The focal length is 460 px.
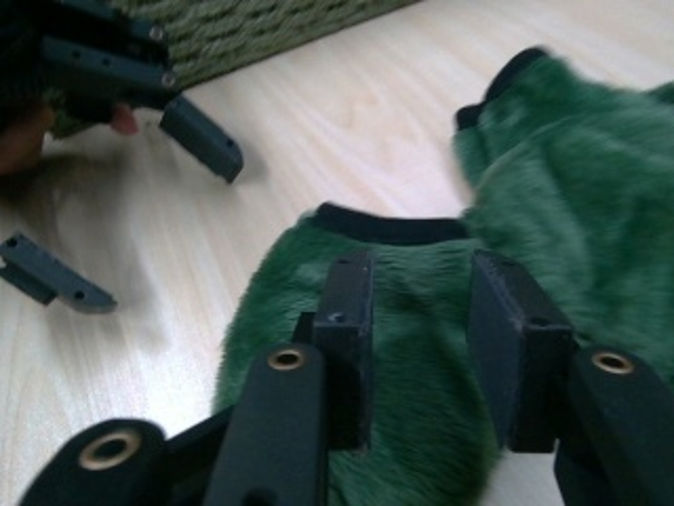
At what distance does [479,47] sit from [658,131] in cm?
15.1

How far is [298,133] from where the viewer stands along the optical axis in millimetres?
248

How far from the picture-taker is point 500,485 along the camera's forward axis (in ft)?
0.436

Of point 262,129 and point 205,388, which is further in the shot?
point 262,129

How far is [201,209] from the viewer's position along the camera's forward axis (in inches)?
8.92

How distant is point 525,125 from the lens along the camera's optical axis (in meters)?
0.171

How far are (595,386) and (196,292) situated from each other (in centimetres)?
16.8

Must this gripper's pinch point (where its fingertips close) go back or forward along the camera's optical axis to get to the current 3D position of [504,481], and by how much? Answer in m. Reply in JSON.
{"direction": "forward", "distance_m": 0.022}

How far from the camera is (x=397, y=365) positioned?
0.109 m

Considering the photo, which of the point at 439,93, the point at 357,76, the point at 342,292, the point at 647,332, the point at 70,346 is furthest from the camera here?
the point at 357,76

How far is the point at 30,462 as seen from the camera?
167mm

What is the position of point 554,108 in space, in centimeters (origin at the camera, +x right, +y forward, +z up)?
(8.2, 16.6, 5.5)

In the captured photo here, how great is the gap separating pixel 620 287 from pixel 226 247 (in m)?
0.156

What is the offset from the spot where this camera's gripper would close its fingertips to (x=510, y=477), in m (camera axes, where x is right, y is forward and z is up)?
(0.034, 0.023, -0.061)

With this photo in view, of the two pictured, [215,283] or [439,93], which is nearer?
[215,283]

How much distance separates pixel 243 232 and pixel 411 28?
18.2cm

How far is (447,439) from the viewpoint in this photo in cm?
10.3

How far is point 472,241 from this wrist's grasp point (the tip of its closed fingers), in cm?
3.0

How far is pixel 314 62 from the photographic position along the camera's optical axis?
0.942 ft

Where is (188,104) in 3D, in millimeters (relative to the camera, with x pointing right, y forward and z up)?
(-65, 209, 66)

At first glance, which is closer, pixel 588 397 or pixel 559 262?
pixel 588 397

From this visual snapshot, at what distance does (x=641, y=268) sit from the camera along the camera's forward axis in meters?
0.126

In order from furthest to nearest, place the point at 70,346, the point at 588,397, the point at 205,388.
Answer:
the point at 70,346 → the point at 205,388 → the point at 588,397

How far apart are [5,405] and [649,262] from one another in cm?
22.9

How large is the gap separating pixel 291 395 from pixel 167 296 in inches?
6.01

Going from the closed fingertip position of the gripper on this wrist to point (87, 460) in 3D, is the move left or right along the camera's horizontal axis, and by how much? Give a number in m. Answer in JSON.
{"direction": "left", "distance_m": 0.047}

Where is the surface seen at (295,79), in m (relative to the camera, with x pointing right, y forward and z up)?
(-0.024, 0.279, 0.105)
